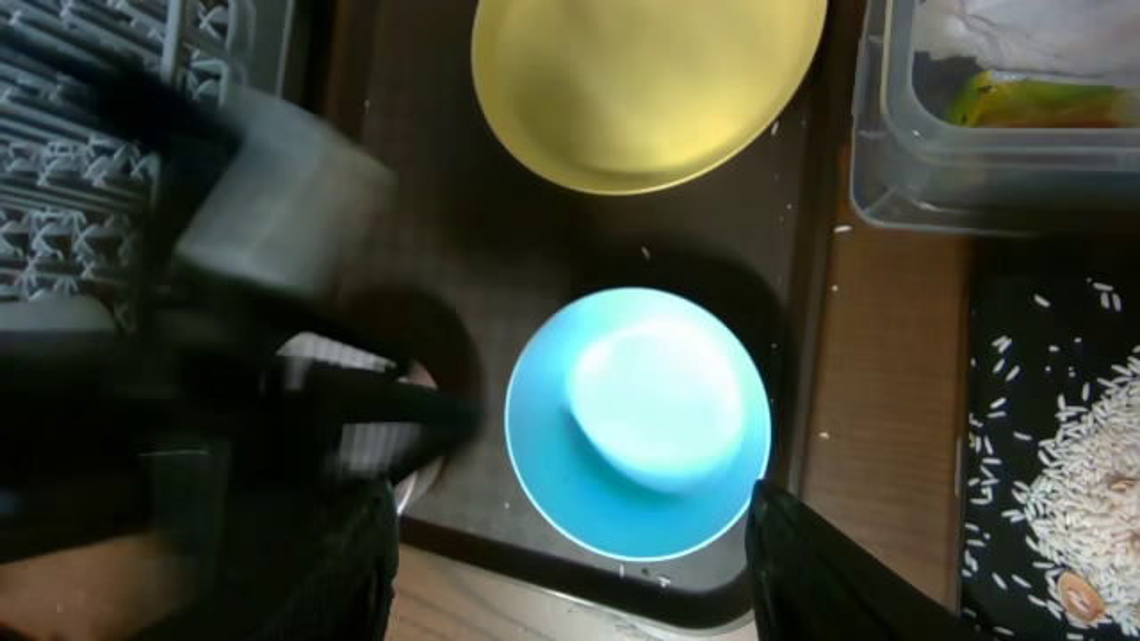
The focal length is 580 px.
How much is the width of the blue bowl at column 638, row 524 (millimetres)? 127
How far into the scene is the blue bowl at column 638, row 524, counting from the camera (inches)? 11.1
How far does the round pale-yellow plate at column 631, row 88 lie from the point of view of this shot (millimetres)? 311
